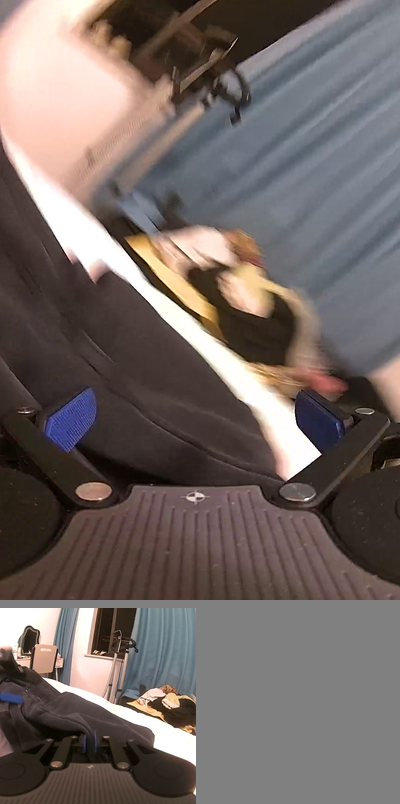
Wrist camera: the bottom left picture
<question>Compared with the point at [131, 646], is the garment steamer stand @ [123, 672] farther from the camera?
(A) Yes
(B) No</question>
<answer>(A)</answer>
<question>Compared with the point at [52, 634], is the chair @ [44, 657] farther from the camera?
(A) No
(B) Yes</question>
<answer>(A)</answer>
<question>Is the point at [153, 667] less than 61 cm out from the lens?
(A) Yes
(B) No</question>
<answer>(B)</answer>
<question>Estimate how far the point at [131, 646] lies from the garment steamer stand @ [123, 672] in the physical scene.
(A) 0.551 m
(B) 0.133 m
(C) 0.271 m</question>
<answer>(C)</answer>
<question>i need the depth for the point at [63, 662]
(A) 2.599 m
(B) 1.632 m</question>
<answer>(B)</answer>
